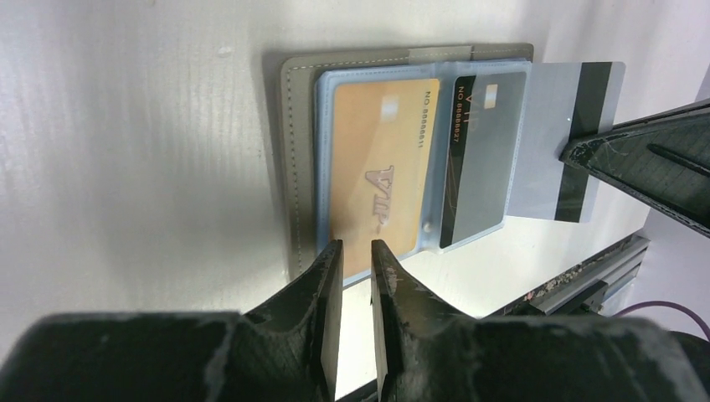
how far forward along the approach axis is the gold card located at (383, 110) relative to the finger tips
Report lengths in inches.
1.3 in
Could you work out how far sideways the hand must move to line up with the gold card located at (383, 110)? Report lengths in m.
right 0.011 m
